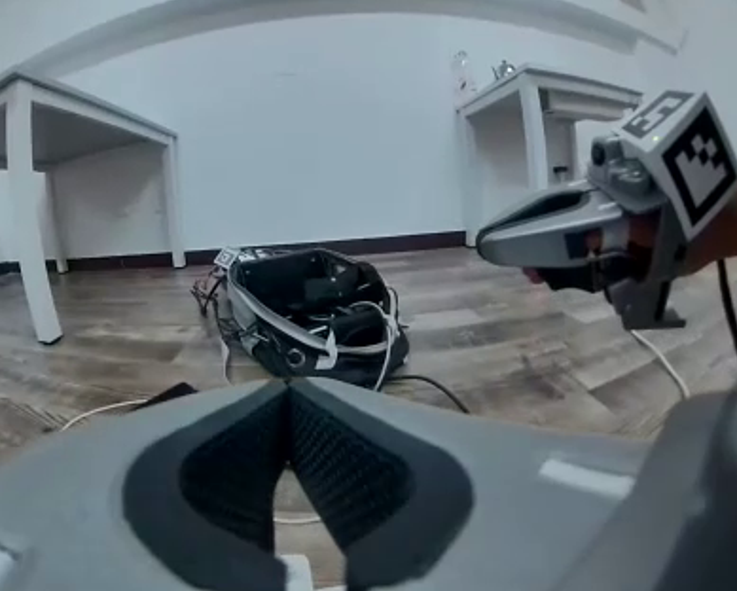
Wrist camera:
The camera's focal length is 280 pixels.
How far away from the viewer does the spot at (376,281) sit? A rough figure will do. Write numbers in words.
Answer:
Sixty-three centimetres
Compute the depth of the spot at (107,36) in camera coordinates. A rough figure will do. Write numbers in words.
Answer:
Seventy-seven centimetres
Is the spot at (307,33) located more distant from the camera compared to the spot at (53,108)? (Y/N)
Answer:
Y
If I'm looking through this camera, how far away is the spot at (487,42)? A rough figure will do. Write numbers in words.
Answer:
One hundred twenty-seven centimetres
